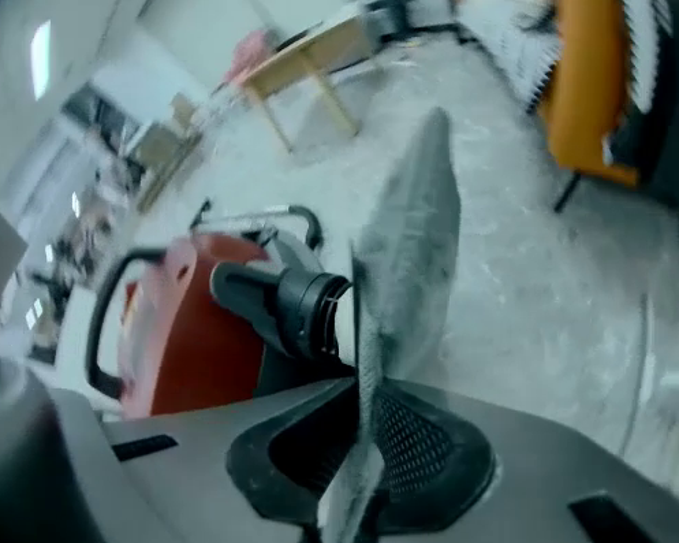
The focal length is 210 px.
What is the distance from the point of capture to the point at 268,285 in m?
0.125

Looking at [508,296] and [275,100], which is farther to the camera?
[275,100]

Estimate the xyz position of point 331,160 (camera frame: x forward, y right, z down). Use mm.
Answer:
(862, -43, -489)

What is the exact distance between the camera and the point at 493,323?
14.69 inches

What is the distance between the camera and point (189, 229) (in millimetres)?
1263

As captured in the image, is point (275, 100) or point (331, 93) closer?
point (331, 93)

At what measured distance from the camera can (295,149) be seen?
1.063m

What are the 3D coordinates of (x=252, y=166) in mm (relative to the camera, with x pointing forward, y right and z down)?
(1246, -579, -686)

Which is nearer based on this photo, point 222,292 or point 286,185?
point 222,292

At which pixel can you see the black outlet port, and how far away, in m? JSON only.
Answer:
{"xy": [288, 305], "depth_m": 0.123}

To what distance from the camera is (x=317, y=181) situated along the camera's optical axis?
2.750 ft

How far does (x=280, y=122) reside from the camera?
141.3 centimetres

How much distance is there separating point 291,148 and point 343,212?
2.313 feet

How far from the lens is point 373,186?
68.4cm

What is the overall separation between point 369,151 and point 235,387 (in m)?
0.890

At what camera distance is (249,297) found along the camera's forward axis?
11.7 centimetres

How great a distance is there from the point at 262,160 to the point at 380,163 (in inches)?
33.45

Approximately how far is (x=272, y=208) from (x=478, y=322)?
847 mm
